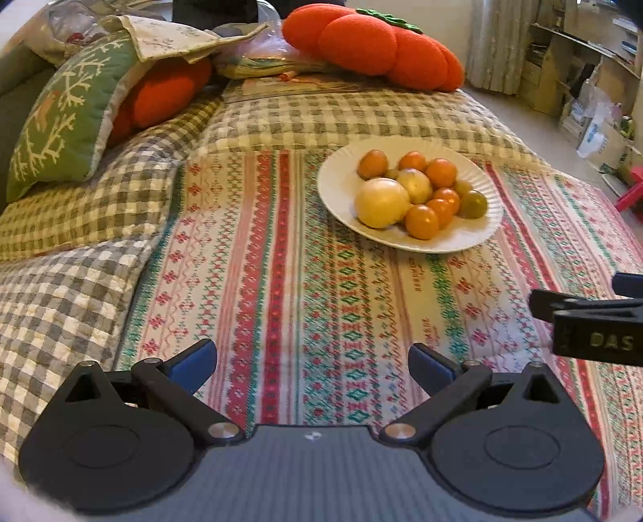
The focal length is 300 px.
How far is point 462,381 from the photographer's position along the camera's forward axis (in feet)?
0.257

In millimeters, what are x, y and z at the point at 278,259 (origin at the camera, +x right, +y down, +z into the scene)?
(-36, -16, 315)

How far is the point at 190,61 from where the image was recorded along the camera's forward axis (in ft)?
1.309

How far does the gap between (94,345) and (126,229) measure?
160 millimetres

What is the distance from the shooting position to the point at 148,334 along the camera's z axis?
0.886ft

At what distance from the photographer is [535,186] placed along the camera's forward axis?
14.75 inches

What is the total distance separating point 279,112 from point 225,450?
0.443 metres

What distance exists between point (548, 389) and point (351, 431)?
63mm

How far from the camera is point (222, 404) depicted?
225 mm

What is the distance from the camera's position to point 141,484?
38 millimetres

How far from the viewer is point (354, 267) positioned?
0.994 feet

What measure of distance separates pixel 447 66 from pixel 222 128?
41.1 cm

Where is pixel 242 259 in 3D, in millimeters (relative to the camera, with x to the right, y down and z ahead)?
(-76, -16, 319)

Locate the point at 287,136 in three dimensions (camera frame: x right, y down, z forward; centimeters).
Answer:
(-3.4, -19.1, 38.3)

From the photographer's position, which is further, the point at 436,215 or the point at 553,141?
the point at 553,141

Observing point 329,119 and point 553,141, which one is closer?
point 329,119

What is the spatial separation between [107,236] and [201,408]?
14.40 inches

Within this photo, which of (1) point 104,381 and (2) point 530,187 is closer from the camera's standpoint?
(1) point 104,381

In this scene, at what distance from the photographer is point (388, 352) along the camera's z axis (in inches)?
9.63

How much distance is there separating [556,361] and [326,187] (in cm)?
31.0

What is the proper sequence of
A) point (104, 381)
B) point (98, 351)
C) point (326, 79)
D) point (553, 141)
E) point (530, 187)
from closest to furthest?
point (104, 381) → point (98, 351) → point (530, 187) → point (326, 79) → point (553, 141)

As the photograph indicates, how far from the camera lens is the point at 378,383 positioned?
22.9 cm

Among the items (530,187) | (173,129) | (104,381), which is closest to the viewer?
(104,381)
